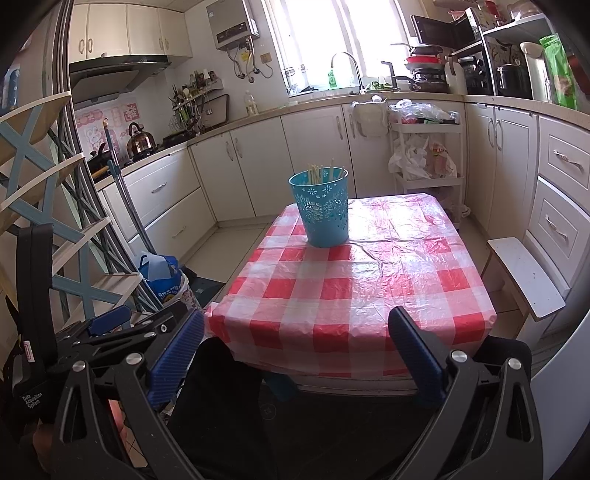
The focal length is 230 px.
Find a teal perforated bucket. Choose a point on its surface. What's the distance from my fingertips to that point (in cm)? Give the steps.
Where the fingertips would meet: pixel (298, 309), depth: about 12.9 cm
Teal perforated bucket: pixel (323, 211), depth: about 46.6 cm
Ahead = object depth - fingertip depth = 46.6 - 12.9 = 33.7 cm
Right of the fingertips: about 5.5 cm
Down from the fingertips: about -11.1 cm
Distance = sqrt(ahead^2 + right^2 + down^2) = sqrt(33.7^2 + 5.5^2 + (-11.1)^2) = 35.9 cm
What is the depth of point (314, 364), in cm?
35.4
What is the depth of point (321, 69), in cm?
141.4
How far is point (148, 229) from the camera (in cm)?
115.1
